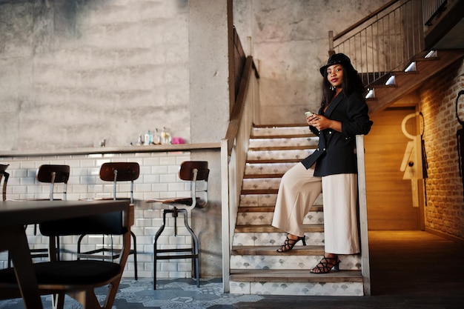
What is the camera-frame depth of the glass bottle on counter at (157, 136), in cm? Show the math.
Edge pixels: (156, 128), (156, 144)
Actual size parallel to the image plane ≈ 20.0 cm
Apparent size = 144 - 128 = 16 px
Focal length ≈ 430 px
Distance = focal length × actual size / apparent size = 430 × 20.0 / 16 = 537.5 cm
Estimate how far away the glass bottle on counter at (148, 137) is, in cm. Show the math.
Edge pixels: (148, 130), (148, 145)
Actual size parallel to the image plane ≈ 18.2 cm
Apparent size = 145 - 130 = 15 px
Distance = focal length × actual size / apparent size = 430 × 18.2 / 15 = 521.7 cm
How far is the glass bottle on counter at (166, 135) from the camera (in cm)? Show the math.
Edge pixels: (164, 127), (164, 144)
Actual size parallel to the image plane ≈ 21.0 cm
Apparent size = 144 - 127 = 17 px
Distance = focal length × actual size / apparent size = 430 × 21.0 / 17 = 531.2 cm
